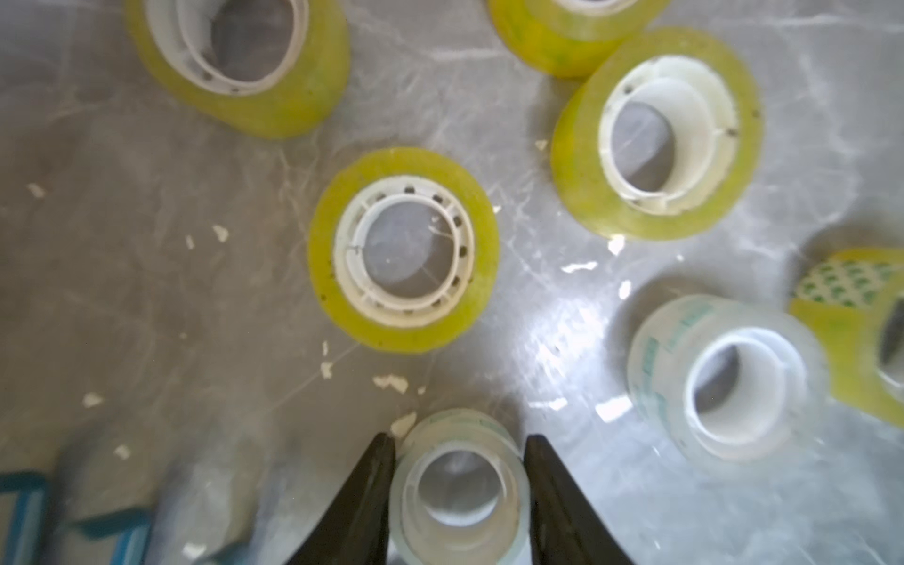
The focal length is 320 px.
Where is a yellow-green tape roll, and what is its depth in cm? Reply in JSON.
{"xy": [400, 175], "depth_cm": 7.9}
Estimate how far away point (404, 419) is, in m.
0.103
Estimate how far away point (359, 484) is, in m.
0.074
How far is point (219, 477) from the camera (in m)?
0.103
